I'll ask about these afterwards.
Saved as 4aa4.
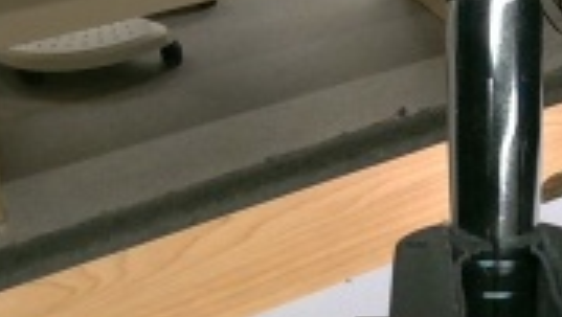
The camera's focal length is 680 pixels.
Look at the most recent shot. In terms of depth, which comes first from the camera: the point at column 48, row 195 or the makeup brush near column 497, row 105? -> the makeup brush near column 497, row 105
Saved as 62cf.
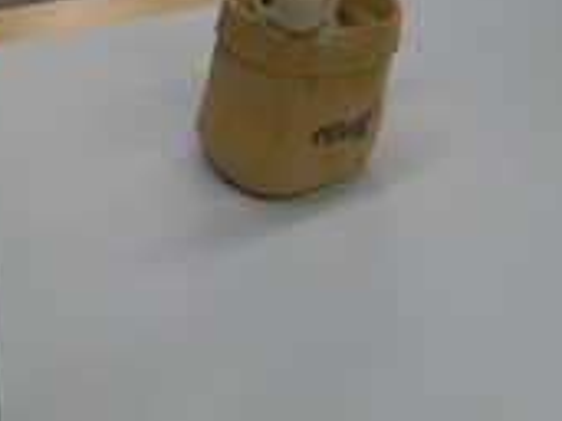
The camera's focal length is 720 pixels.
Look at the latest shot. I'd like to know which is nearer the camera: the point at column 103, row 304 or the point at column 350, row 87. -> the point at column 103, row 304
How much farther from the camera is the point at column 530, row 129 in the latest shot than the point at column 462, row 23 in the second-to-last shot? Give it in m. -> 0.317 m
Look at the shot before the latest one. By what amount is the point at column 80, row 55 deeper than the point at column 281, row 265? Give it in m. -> ~1.406 m
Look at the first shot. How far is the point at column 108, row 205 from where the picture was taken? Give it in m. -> ~1.451 m
